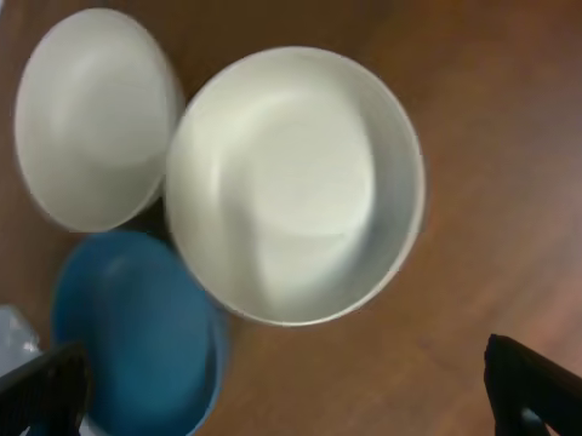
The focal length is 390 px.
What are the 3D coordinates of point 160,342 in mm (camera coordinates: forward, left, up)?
(395, 132, -126)

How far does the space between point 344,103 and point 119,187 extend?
24.8 centimetres

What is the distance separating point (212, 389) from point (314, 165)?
0.21 metres

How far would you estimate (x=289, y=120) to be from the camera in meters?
0.34

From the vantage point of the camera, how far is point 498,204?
0.922 ft

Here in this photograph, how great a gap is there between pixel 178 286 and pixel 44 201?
6.20 inches

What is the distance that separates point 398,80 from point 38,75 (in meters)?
0.35

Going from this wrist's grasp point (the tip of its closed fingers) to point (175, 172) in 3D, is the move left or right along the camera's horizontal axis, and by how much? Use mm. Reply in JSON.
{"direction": "left", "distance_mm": 94}

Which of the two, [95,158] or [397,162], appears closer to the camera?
[397,162]

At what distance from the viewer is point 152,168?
392mm

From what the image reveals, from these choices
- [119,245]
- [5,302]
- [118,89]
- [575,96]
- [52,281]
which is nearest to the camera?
[575,96]

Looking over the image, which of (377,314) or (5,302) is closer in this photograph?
(377,314)

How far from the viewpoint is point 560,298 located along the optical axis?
0.886ft

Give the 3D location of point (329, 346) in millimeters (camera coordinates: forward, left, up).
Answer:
(332, -32, -108)

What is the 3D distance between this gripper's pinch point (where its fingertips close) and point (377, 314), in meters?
0.24

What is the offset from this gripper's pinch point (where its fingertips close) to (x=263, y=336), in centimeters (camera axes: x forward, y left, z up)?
(25.9, 2.1, -7.2)

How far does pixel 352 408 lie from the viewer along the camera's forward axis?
0.33 meters

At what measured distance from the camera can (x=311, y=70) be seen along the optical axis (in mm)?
311

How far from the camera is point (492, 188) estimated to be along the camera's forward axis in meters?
0.28

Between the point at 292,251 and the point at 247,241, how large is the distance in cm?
4.4

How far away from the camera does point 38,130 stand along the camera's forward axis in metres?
0.40

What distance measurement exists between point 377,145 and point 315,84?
71mm

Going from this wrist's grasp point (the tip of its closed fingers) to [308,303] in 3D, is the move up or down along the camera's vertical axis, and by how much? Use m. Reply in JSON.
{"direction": "down", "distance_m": 0.038}

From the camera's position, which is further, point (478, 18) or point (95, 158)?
point (95, 158)

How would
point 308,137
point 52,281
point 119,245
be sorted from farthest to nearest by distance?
point 52,281, point 119,245, point 308,137

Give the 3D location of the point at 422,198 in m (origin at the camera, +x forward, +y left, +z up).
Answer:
(0.291, -0.096, 0.015)

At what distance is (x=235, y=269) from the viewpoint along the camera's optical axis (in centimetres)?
34.8
